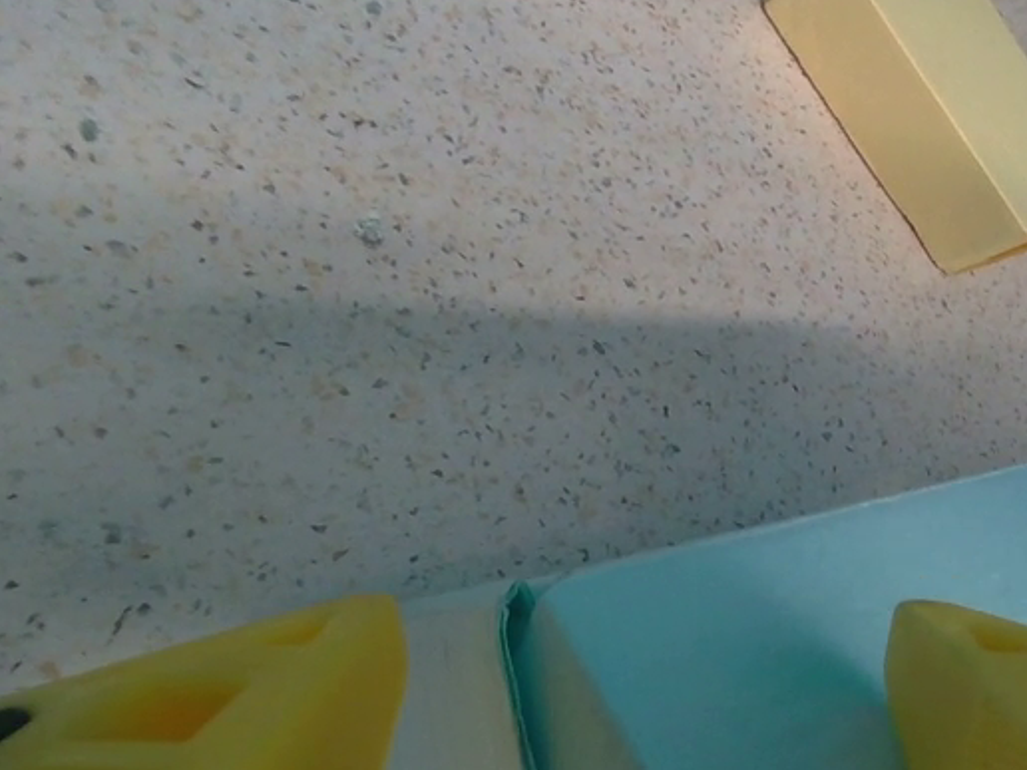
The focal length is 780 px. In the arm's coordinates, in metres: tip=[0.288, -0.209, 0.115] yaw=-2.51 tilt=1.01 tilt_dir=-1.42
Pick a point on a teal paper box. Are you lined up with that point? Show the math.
Teal paper box: at (793, 605)
Spot straight below the gripper: (639, 639)
Gap right in the image ~ 0.026 m
Gap up in the image ~ 0.005 m
Image right, in the arm's axes = (cos(yaw), sin(yaw)) = (cos(-2.51), sin(-2.51)) = (-0.807, -0.590)
Image up, in the arm's axes = (-sin(yaw), cos(yaw)) = (0.590, -0.807)
Move = gap right * image right + gap up * image up = 0.026 * (-0.807, -0.590) + 0.005 * (0.590, -0.807) = (-0.018, -0.019) m
New position = tip + move = (0.288, -0.209) + (-0.018, -0.019) = (0.270, -0.228) m
Length of the move = sqrt((-0.018)**2 + (-0.019)**2) = 0.026 m
Lined up (within 0.02 m)? 0.026 >= 0.02, so no
